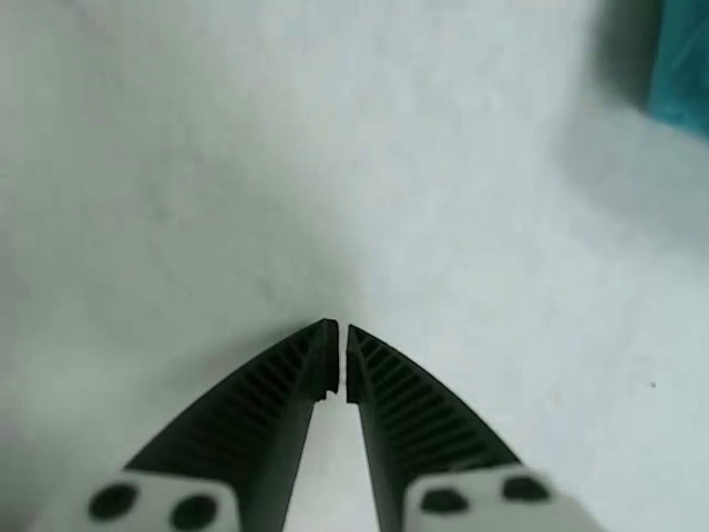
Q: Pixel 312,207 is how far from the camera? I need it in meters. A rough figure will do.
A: 0.12
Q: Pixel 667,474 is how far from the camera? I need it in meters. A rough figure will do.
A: 0.14
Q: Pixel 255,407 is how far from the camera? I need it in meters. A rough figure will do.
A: 0.10
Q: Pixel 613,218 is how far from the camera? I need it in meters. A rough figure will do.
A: 0.13
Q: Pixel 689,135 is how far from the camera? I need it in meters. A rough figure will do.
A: 0.13
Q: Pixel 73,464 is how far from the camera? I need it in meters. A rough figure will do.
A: 0.12
